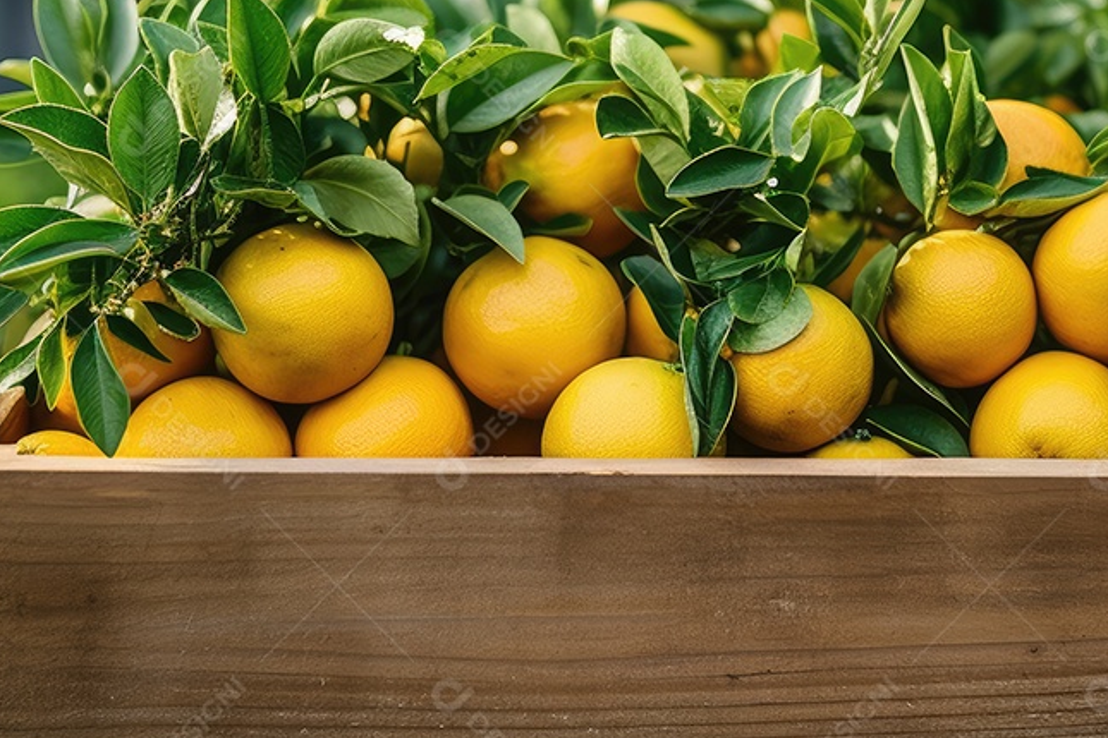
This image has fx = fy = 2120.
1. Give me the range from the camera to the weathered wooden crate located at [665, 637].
71.6 centimeters
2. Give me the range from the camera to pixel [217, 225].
75.3 centimeters
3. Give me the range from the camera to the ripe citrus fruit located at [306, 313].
73.5 centimeters
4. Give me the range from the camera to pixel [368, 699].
71.9 centimeters
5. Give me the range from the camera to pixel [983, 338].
76.4 centimeters
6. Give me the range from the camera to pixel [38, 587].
71.0 centimeters
